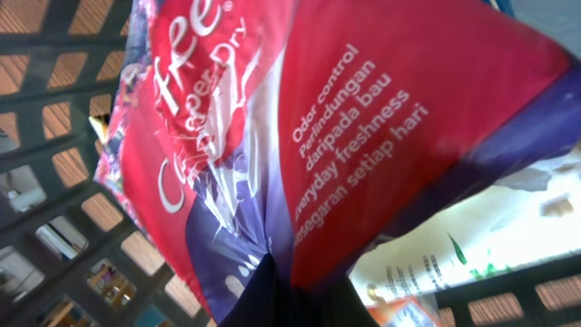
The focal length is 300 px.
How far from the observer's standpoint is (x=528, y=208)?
4.69 inches

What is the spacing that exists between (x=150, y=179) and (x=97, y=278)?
80mm

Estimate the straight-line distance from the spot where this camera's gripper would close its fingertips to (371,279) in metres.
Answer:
0.078

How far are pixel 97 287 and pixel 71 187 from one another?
5.5 centimetres

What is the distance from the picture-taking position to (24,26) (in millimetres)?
100

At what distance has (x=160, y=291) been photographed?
170 mm

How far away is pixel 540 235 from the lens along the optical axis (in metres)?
0.118

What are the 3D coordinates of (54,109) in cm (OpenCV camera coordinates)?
(-11.5, -2.7, 14.1)

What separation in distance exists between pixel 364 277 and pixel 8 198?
0.585ft

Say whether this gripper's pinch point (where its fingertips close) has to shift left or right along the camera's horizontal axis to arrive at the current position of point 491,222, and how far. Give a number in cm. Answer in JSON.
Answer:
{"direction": "right", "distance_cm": 8.7}

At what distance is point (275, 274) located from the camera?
0.249 ft

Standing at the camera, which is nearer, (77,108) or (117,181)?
(117,181)

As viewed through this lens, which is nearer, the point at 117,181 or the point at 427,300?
the point at 117,181

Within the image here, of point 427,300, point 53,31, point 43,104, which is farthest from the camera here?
point 427,300

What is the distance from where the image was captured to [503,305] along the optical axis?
0.165 metres

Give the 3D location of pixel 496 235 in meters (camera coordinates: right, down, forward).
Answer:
(0.087, 0.031, 0.125)

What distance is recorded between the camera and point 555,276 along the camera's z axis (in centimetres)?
15.7

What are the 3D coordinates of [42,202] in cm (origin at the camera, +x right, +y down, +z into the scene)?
(-12.6, 1.9, 14.6)

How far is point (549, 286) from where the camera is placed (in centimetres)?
15.6

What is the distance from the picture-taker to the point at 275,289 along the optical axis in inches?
2.75

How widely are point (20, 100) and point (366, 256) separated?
0.178 m

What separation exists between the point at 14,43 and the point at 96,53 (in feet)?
0.112

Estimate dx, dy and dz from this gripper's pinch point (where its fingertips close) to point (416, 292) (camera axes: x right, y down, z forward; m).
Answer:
(0.062, 0.029, 0.049)

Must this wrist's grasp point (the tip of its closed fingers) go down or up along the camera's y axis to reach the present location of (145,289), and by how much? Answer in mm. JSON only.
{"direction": "down", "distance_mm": 37}

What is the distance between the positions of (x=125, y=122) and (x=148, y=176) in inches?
0.92

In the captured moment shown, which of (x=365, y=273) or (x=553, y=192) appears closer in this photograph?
(x=553, y=192)

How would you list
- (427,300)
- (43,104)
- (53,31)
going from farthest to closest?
1. (427,300)
2. (43,104)
3. (53,31)
